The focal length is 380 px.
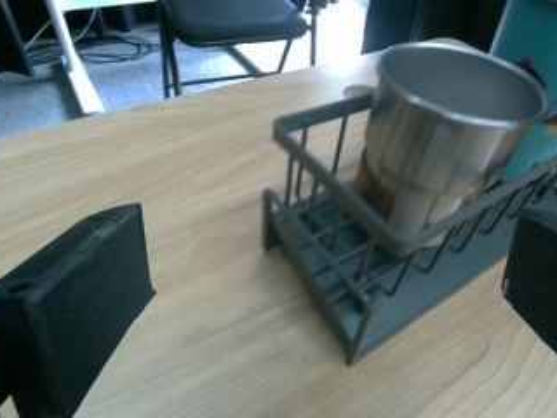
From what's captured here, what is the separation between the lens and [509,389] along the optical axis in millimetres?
201

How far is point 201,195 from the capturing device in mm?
293

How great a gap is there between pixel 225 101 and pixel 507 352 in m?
0.324

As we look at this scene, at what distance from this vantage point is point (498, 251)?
9.89 inches

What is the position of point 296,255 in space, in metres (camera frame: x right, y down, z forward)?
(0.011, 0.027, 0.219)

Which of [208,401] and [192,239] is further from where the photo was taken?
[192,239]

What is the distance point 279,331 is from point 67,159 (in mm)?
228

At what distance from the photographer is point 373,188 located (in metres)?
0.194

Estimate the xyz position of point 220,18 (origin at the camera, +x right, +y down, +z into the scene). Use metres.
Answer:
(-0.154, -0.505, 1.002)

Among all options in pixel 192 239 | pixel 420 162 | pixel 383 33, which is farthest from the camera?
pixel 383 33

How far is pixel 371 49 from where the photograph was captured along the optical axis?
154.5cm

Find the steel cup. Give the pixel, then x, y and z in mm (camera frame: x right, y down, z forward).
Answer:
(436, 145), at (66, -26, 155)

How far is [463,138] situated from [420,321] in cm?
12.6

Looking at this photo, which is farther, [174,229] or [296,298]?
[174,229]

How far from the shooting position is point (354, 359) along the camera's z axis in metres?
0.200

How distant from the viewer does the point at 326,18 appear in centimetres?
228.2

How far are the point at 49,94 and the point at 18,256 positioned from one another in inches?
61.19

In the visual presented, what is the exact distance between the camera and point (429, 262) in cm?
23.3
